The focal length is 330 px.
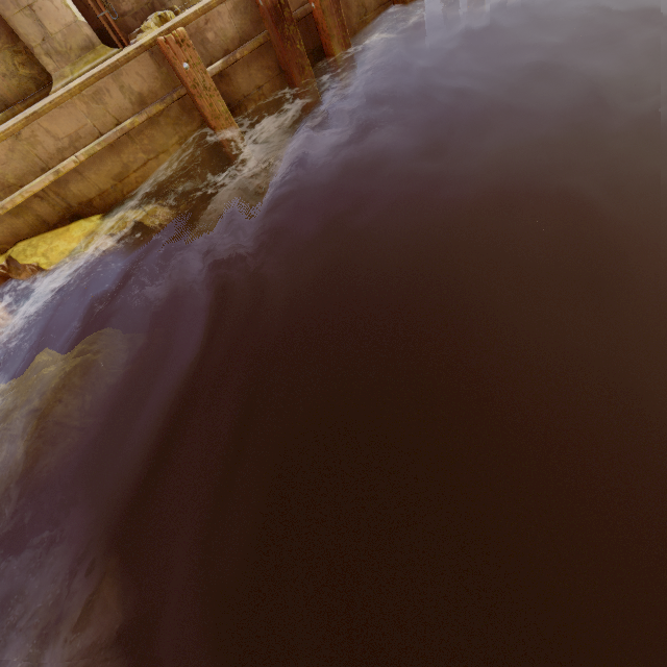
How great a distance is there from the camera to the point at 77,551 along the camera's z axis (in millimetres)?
2865

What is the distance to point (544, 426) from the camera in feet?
7.79

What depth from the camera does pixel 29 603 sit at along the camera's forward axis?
8.70 feet

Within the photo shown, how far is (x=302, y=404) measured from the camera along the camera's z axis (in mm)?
3207

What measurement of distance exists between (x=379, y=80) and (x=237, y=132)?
3.49 m

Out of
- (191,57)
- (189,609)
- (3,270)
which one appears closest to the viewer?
(189,609)

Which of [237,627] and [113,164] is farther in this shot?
[113,164]

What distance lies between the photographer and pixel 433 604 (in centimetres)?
204

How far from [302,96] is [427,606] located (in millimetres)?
7393

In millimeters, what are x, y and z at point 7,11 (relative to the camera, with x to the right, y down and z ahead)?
(-5463, -5393, 5594)

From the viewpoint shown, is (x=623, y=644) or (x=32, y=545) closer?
(x=623, y=644)

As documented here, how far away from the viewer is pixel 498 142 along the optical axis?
4.52 metres

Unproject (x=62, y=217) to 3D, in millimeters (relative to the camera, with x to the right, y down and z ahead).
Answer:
(-4649, -1990, 5711)

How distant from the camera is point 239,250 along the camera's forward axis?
5312 millimetres

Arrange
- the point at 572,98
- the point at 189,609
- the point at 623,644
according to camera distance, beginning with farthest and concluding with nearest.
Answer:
1. the point at 572,98
2. the point at 189,609
3. the point at 623,644

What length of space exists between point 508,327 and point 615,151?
8.56 ft

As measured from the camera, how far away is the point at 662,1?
16.8ft

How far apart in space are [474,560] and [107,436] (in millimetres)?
3554

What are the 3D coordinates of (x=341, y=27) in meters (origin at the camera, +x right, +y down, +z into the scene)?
(0.14, -5.37, 5.85)

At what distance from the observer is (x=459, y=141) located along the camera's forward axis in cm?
488

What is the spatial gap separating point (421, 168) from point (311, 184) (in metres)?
1.90

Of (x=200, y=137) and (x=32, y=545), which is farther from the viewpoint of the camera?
(x=200, y=137)

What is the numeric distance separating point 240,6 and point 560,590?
8.05 metres
